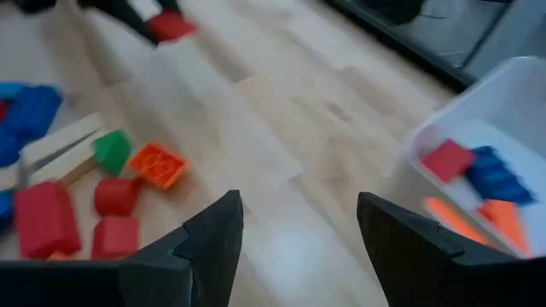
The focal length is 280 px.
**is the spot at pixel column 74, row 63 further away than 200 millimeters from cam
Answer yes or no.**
Yes.

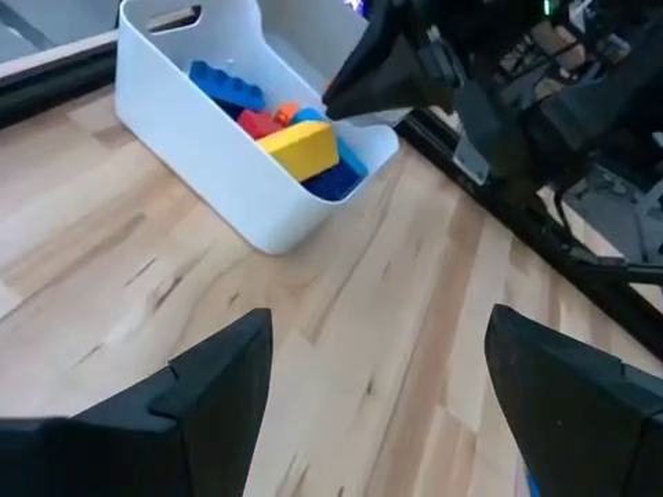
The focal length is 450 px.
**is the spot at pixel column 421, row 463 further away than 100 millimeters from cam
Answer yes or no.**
Yes.

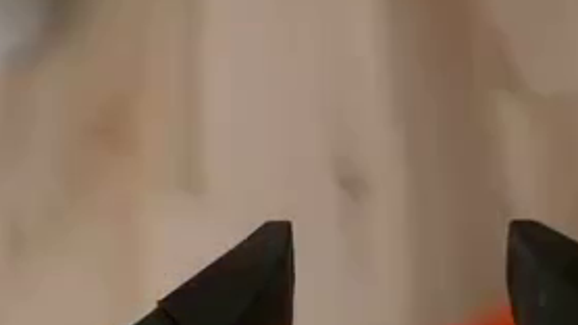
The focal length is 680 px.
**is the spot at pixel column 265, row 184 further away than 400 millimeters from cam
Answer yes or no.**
No.

